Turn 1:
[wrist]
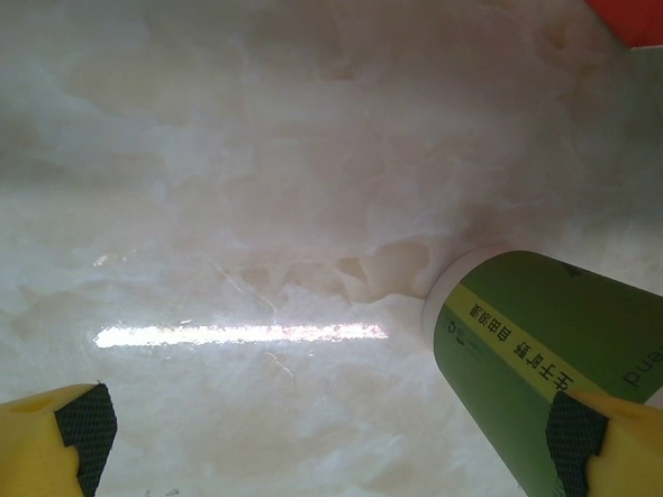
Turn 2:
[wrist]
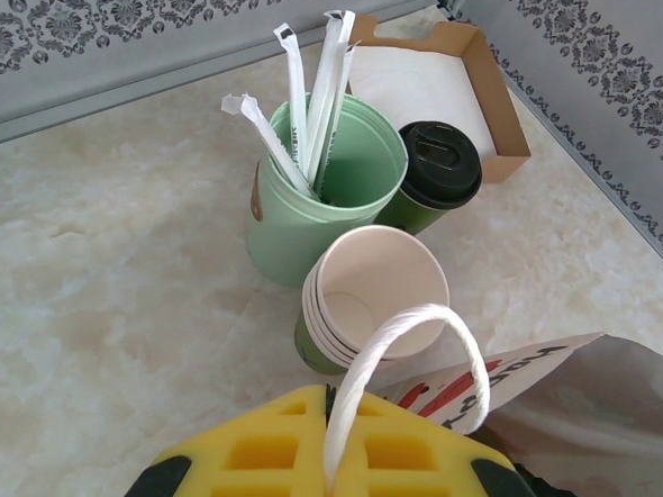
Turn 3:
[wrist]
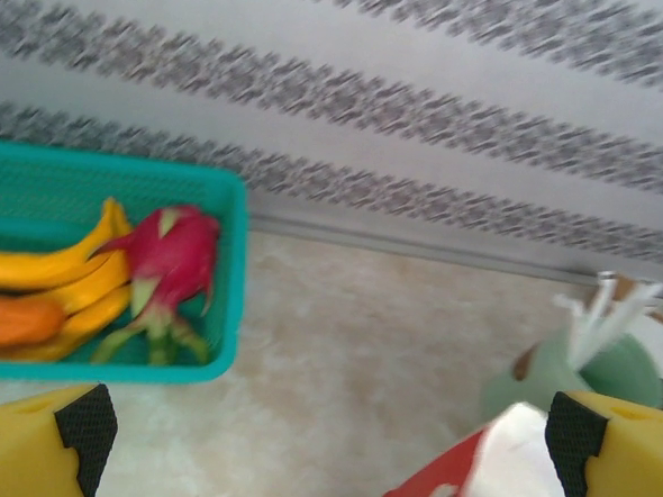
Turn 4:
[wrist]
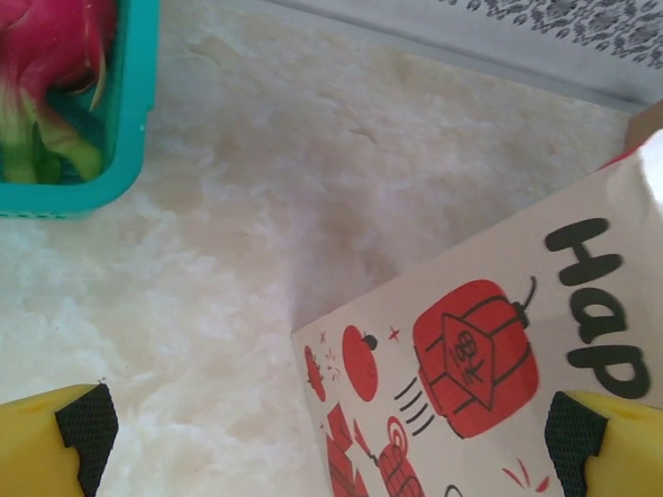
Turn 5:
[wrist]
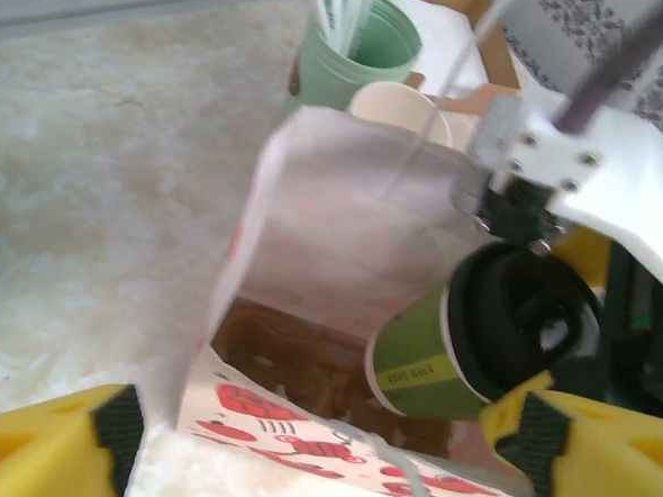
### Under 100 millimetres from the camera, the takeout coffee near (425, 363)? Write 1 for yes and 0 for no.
0

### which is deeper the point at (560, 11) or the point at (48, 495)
point at (560, 11)

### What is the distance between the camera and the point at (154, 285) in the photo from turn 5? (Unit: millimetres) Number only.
401

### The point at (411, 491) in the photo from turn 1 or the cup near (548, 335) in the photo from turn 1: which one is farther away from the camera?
point at (411, 491) in the photo from turn 1

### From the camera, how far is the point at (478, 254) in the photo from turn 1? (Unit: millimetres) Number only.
185

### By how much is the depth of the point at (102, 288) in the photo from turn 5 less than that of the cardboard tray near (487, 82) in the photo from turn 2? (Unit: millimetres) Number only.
191

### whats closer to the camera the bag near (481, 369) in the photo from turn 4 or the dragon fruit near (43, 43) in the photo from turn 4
bag

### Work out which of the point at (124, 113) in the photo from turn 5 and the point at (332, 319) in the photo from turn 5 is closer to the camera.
point at (332, 319) in the photo from turn 5

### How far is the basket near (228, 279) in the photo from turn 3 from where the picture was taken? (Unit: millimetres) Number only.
447

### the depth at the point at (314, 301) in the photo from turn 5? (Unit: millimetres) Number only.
353

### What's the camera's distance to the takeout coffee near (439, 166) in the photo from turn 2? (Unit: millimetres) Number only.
380

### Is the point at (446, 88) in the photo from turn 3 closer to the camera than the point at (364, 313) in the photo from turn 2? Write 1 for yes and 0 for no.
0

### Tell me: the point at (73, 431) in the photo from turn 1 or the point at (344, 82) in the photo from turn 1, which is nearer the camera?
point at (73, 431) in the photo from turn 1

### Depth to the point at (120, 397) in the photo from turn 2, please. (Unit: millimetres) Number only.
355

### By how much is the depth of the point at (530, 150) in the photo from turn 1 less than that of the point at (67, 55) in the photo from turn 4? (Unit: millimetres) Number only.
95

